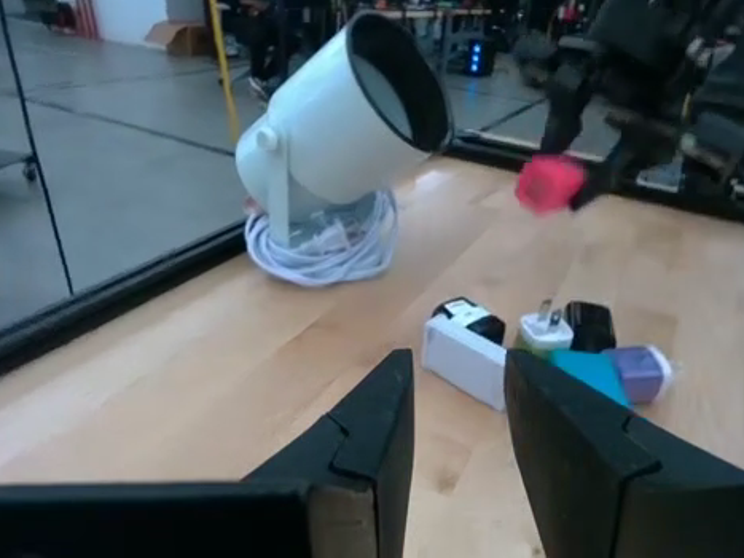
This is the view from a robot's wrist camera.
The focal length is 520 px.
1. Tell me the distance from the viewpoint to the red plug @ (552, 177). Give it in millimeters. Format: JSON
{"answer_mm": 368}
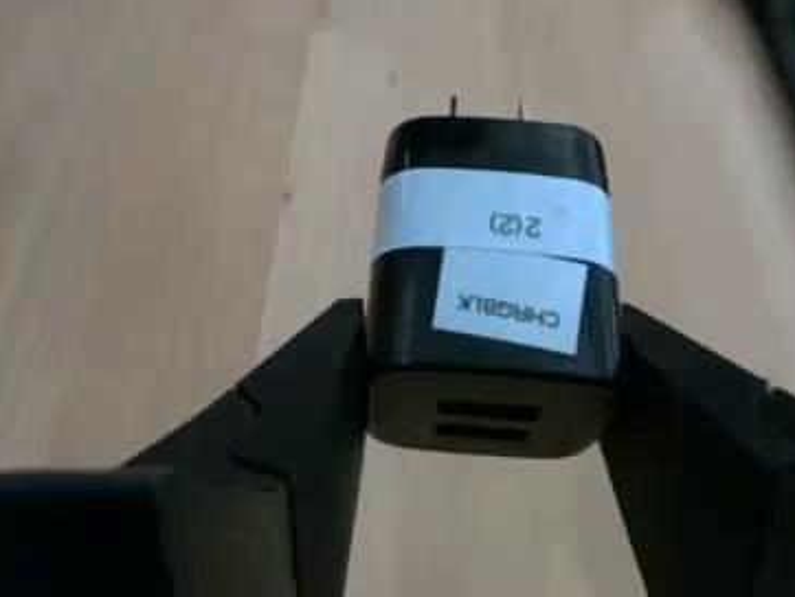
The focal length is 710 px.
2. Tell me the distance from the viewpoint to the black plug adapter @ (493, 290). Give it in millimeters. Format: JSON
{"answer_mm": 82}
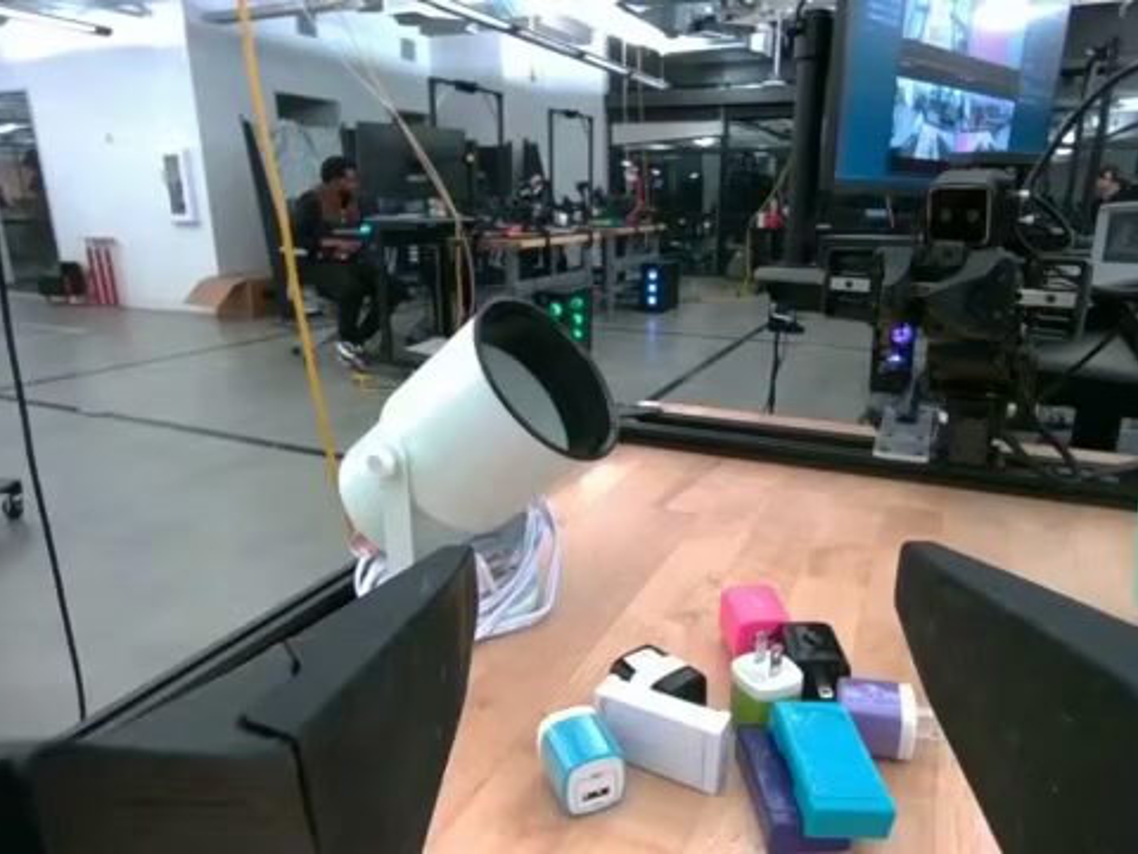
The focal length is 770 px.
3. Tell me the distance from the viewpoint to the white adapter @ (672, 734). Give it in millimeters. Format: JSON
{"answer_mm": 343}
